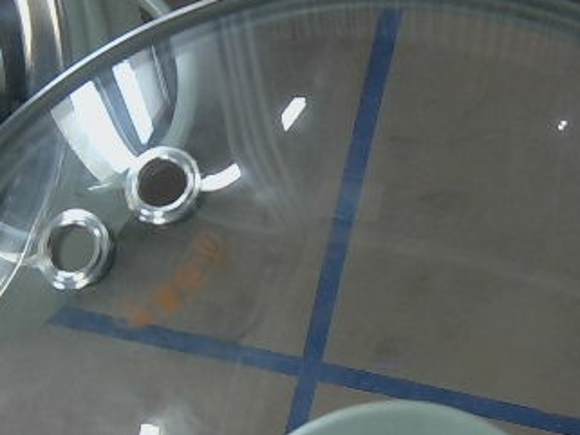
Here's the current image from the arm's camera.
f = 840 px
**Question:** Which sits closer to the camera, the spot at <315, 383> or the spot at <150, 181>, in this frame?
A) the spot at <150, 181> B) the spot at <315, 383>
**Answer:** A

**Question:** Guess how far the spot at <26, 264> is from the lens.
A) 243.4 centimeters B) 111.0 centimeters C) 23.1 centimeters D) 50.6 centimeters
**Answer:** C

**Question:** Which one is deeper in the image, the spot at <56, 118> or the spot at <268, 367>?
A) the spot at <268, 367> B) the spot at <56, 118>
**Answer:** A

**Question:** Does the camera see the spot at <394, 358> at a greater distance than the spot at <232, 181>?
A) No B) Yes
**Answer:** B

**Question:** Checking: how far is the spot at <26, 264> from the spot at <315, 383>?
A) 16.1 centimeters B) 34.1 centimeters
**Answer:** A

